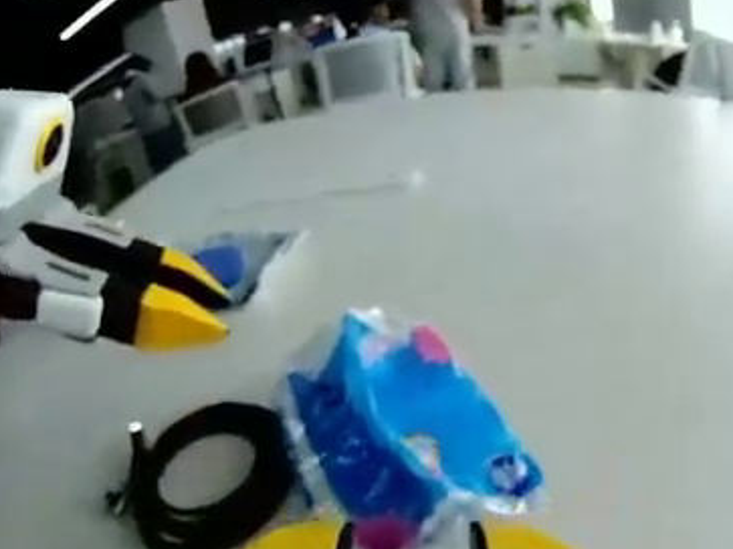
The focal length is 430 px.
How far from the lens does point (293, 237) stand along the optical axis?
410 mm

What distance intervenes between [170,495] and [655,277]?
364 millimetres

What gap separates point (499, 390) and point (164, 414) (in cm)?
22.9

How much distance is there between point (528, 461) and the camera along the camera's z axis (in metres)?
0.174

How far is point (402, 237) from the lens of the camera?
15.58 inches

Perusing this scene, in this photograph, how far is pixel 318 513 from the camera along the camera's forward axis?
18.0cm

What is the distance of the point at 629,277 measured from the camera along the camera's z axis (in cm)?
27.5

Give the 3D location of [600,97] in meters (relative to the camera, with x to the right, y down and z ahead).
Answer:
(0.478, -0.393, 0.753)

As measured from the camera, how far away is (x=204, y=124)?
2.667 metres

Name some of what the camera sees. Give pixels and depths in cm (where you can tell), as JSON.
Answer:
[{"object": "coiled black cable", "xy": [198, 479]}, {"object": "person", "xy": [443, 5], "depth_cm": 221.4}, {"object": "clear wrapper", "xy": [233, 261]}]

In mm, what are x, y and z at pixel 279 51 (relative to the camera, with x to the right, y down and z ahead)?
(-786, -1982, 3359)

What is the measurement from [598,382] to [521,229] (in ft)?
0.602

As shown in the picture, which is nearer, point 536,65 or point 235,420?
point 235,420

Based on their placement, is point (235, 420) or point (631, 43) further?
point (631, 43)

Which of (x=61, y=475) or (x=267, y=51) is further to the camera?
(x=267, y=51)

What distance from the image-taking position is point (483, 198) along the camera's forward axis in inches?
16.77

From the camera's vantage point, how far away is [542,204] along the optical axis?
0.394m

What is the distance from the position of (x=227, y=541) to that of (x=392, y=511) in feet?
0.291
